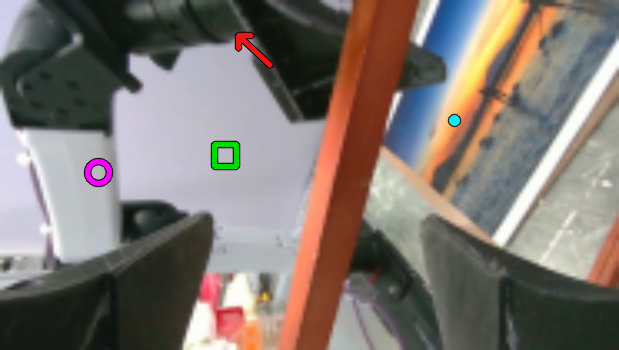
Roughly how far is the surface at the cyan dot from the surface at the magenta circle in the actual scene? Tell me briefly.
Roughly 17.2 inches in a straight line.
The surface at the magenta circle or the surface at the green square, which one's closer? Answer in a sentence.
The surface at the magenta circle is nearer.
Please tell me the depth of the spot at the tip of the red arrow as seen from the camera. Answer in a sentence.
It's 8.4 inches away.
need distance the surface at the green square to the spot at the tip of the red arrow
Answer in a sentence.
It comes to 22.9 inches.
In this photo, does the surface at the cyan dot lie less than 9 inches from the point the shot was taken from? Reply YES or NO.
NO
